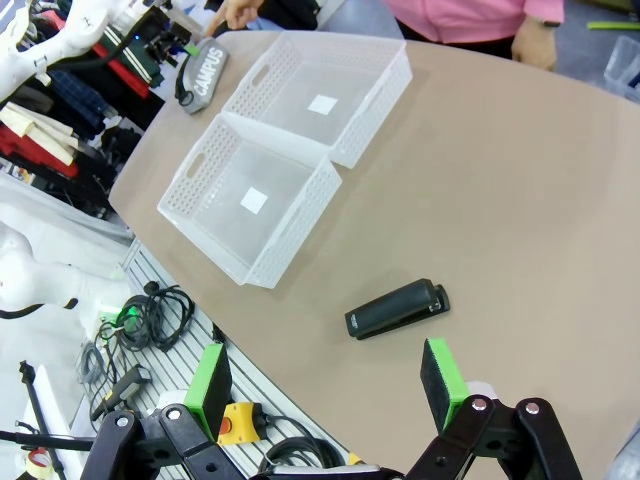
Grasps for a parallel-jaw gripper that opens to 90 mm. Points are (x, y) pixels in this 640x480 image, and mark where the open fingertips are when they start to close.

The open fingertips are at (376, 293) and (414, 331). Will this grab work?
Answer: Yes

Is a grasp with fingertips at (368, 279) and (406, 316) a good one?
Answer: No

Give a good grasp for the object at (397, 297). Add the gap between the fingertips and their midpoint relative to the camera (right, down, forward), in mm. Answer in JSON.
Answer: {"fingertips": [[378, 292], [419, 329]], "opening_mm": 68, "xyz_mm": [89, 72, 408]}

